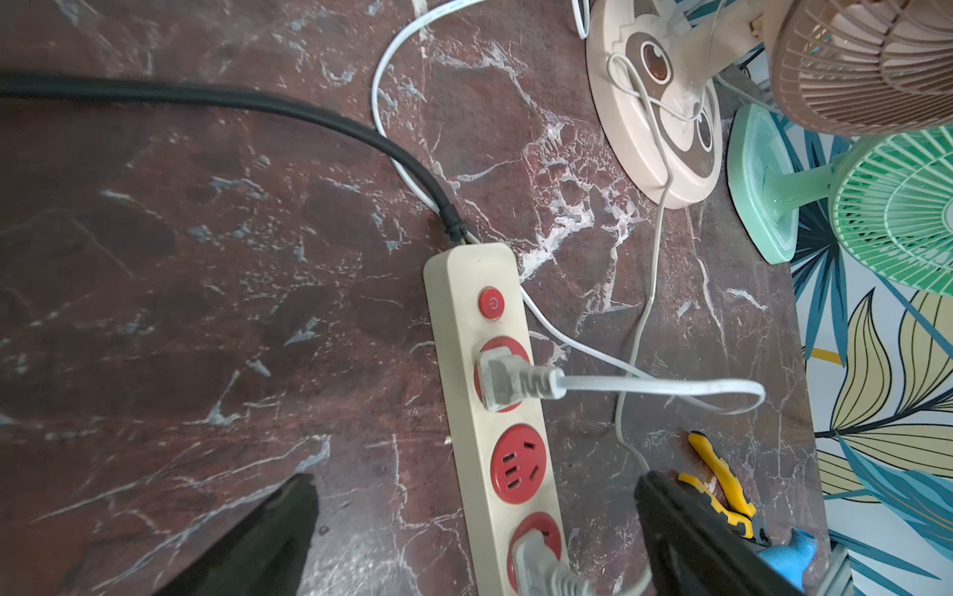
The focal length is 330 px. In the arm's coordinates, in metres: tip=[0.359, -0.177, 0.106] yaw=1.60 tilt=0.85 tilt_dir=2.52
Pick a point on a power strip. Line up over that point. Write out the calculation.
Power strip: at (471, 278)
Spot straight below the gripper: (376, 431)
Offset right in the picture ≈ 0.037 m
Offset up in the picture ≈ 0.072 m
Picture right, in the arm's axes = (cos(yaw), sin(yaw)) = (cos(1.60), sin(1.60)) = (-0.029, 1.000)
Picture up, in the arm's axes = (-sin(yaw), cos(yaw)) = (-1.000, -0.029)
Move = offset right × picture right + offset up × picture up = 0.037 × (-0.029, 1.000) + 0.072 × (-1.000, -0.029) = (-0.073, 0.035) m
Target = tip + move = (0.359, -0.177) + (-0.073, 0.035) = (0.286, -0.142) m
Distance to move = √((-0.073)² + 0.035²) = 0.081 m
Lined up to begin with (within 0.02 m)? 0.081 ≥ 0.02, so no
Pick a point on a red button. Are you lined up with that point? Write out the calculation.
Red button: at (491, 299)
Spot straight below the gripper: (376, 431)
Offset right in the picture ≈ 0.049 m
Offset up in the picture ≈ 0.063 m
Picture right, in the arm's axes = (cos(yaw), sin(yaw)) = (cos(1.60), sin(1.60)) = (-0.029, 1.000)
Picture up, in the arm's axes = (-sin(yaw), cos(yaw)) = (-1.000, -0.029)
Move = offset right × picture right + offset up × picture up = 0.049 × (-0.029, 1.000) + 0.063 × (-1.000, -0.029) = (-0.064, 0.047) m
Target = tip + move = (0.359, -0.177) + (-0.064, 0.047) = (0.295, -0.130) m
Distance to move = √((-0.064)² + 0.047²) = 0.079 m
Lined up (within 0.02 m)? 0.079 ≥ 0.02, so no
